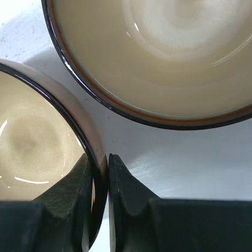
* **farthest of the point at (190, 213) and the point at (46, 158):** point at (46, 158)
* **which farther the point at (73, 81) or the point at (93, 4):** point at (73, 81)
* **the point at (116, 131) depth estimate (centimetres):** 17.1
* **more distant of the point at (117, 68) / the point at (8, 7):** point at (8, 7)
